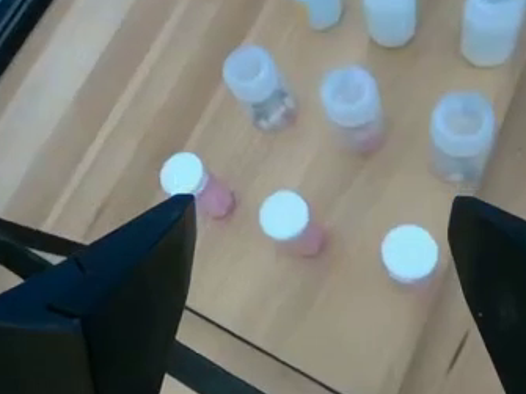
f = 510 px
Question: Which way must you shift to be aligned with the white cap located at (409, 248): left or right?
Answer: right

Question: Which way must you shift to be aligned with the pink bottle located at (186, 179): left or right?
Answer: left

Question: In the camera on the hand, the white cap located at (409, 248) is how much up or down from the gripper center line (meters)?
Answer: down: 0.08 metres

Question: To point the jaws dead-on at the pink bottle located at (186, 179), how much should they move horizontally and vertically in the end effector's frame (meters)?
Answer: left: 0.06 metres, then down: 0.07 metres

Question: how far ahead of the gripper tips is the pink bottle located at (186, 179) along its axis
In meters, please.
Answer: approx. 0.17 metres

